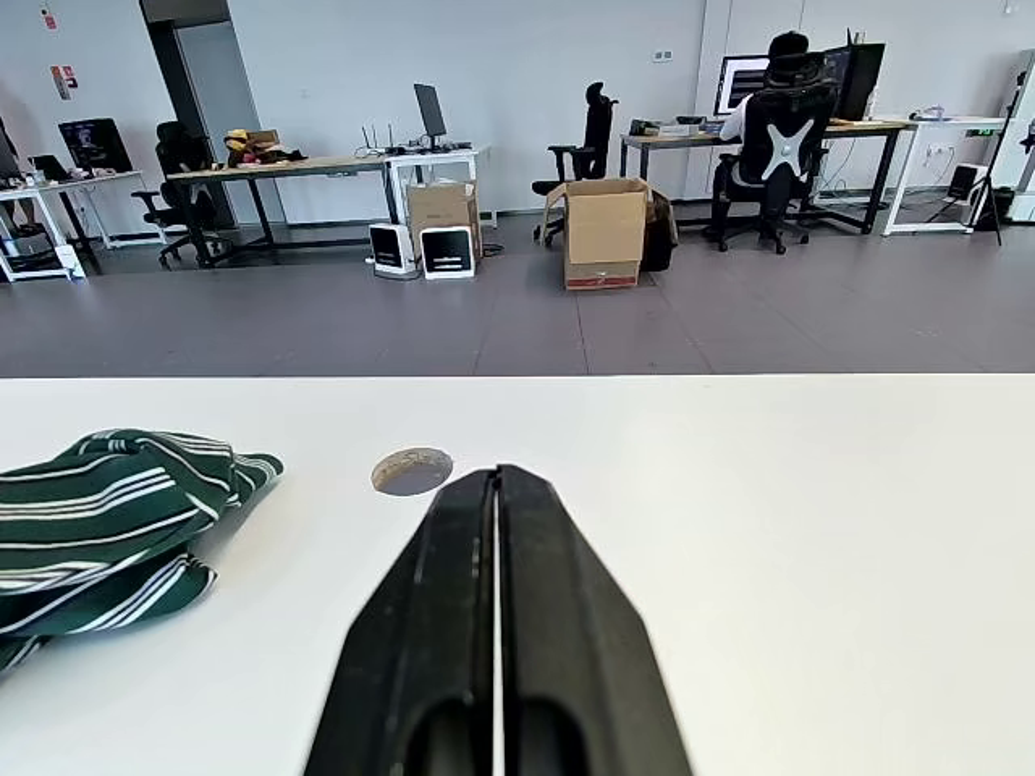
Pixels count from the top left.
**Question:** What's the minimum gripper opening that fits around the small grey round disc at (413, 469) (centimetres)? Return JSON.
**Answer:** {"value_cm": 6.1}

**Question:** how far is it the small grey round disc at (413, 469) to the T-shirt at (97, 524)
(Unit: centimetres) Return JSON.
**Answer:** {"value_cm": 18.5}

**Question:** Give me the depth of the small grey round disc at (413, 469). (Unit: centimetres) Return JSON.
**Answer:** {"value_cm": 36.8}

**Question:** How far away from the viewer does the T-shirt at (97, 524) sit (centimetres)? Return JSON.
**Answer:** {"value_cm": 27.7}

